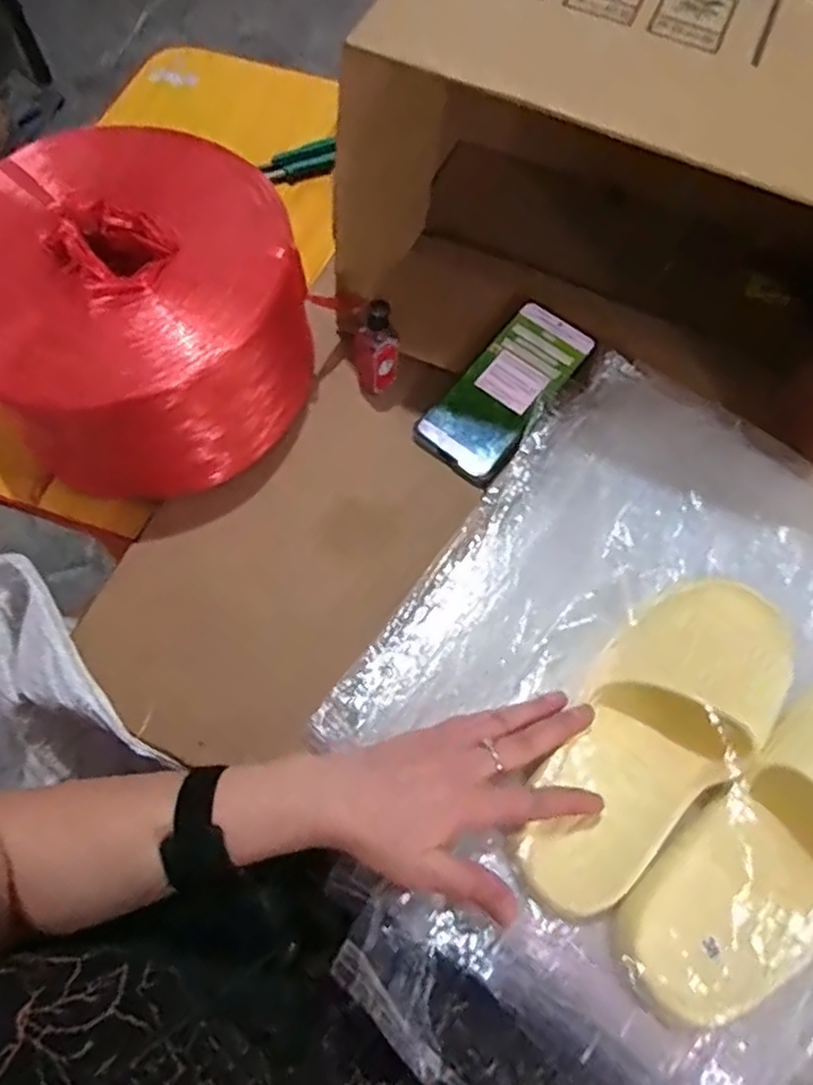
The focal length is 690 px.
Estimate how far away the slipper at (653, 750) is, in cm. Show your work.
Edges: (772, 605), (521, 875)
Real size across the view ≈ 23.6 cm
Apparent size = √((772 - 521)² + (875 - 605)²) = 369 px
Distance from the camera = focal length · real size / apparent size = 690 · 23.6 / 369 = 44.1 cm
